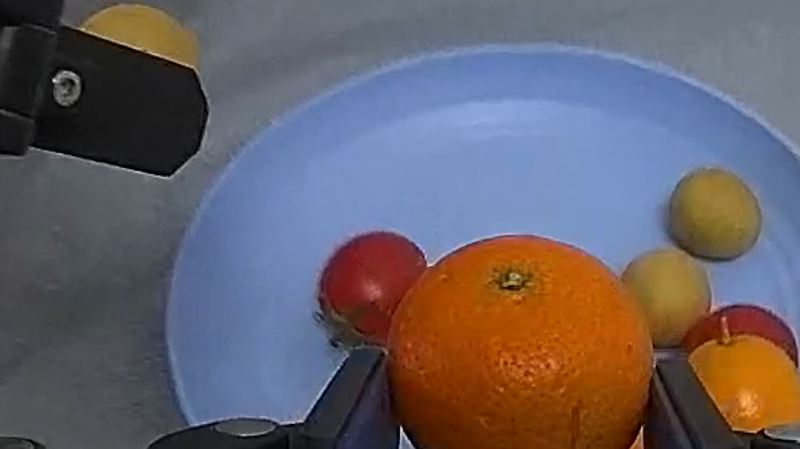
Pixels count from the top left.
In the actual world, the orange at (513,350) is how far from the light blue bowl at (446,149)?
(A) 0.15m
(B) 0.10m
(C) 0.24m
(C)
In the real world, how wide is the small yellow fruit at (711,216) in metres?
0.03m
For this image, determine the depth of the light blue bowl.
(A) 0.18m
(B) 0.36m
(B)
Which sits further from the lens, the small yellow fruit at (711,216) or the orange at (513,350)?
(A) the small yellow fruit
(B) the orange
(A)
